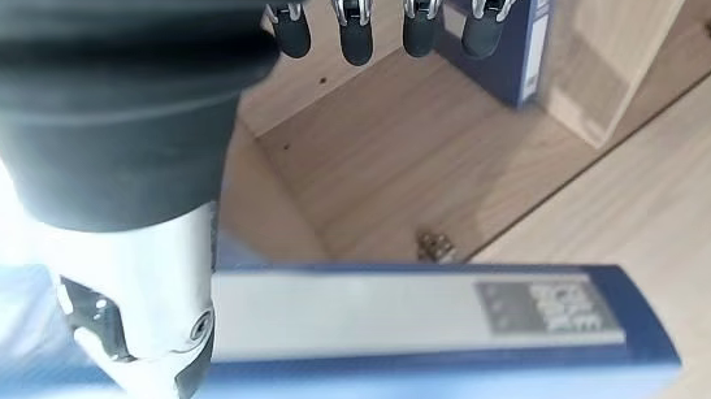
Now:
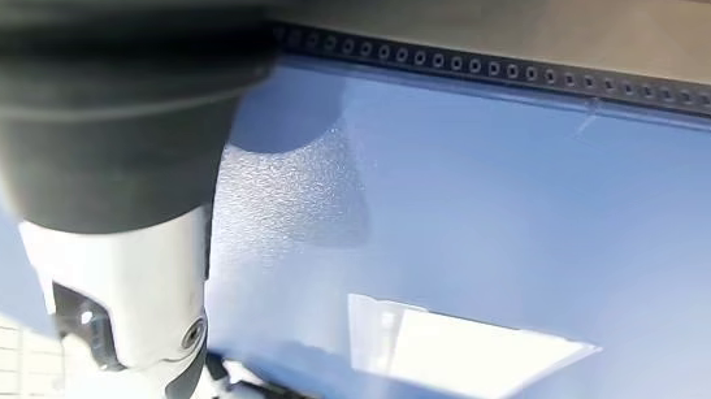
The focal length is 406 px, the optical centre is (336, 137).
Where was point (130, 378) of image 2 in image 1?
on the gripper
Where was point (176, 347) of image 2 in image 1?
on the gripper
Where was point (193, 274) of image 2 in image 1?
on the gripper
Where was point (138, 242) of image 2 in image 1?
on the gripper
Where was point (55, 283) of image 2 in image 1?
on the gripper
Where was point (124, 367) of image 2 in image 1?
on the gripper
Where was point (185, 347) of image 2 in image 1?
on the gripper
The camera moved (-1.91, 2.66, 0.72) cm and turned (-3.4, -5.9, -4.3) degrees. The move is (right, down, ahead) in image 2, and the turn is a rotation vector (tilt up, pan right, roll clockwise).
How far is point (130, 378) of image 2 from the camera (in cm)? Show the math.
In image 1: it moves with the camera, so can't triangulate
Depth by eye: about 8.8 cm
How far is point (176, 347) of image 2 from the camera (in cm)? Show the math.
In image 1: it moves with the camera, so can't triangulate
Depth by eye: about 8.9 cm
